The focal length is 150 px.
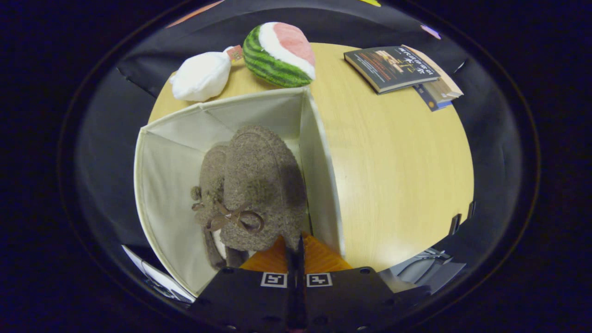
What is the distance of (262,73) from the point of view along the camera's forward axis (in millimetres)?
221

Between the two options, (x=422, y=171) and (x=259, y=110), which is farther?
(x=422, y=171)

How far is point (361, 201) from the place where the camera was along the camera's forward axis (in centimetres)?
26.1

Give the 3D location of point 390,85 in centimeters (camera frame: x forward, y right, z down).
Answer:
(25.4, 21.7, -23.2)

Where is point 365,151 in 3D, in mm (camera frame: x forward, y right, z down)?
(277, 131, -41)

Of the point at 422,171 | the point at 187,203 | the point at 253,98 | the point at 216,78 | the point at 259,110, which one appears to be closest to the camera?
the point at 253,98

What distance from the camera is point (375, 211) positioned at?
0.848 feet

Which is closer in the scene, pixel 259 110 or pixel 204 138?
pixel 259 110

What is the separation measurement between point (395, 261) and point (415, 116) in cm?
44.7

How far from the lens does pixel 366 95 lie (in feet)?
0.983

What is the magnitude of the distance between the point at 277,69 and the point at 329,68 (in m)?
0.195

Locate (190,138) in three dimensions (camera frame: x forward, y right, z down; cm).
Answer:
(16.8, -15.9, -5.0)

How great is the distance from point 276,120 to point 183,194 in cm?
18.3

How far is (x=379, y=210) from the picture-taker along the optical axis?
0.259 meters

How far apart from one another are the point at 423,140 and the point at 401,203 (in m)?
0.210

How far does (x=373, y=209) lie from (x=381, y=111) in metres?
0.260

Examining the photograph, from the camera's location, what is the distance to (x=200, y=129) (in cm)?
15.0

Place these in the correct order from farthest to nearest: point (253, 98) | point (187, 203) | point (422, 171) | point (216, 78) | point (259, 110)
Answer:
point (422, 171)
point (216, 78)
point (187, 203)
point (259, 110)
point (253, 98)

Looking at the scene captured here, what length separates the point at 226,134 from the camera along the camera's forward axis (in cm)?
18.5

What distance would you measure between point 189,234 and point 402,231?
418 millimetres

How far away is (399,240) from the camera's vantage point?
0.813 feet

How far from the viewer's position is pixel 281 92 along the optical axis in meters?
0.108

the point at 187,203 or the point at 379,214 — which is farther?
the point at 379,214
